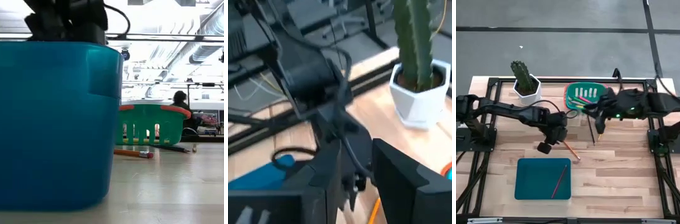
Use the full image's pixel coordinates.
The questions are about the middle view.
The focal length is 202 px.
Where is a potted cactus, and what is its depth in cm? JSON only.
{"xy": [417, 50], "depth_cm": 40.7}
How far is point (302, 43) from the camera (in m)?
0.29
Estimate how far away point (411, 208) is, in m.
0.06
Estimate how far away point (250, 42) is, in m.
0.98
